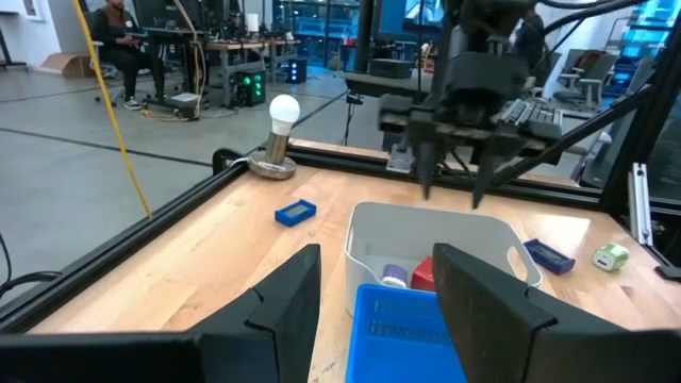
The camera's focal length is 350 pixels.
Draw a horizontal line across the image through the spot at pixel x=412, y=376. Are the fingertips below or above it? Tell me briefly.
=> The fingertips appear above the spot at pixel x=412, y=376 in the image.
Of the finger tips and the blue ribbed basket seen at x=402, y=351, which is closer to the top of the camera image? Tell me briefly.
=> The finger tips are nearer the top of the camera image than the blue ribbed basket seen at x=402, y=351.
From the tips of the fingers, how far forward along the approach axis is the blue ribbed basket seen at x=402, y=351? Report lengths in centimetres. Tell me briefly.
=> Around 16.5 cm forward.
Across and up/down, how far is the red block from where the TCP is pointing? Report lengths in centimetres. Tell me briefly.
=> 8.0 cm right and 17.2 cm down in the gripper frame.
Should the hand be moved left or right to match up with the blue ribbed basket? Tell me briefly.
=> The blue ribbed basket? right.
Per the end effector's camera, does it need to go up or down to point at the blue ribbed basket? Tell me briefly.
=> Down, in the camera frame.
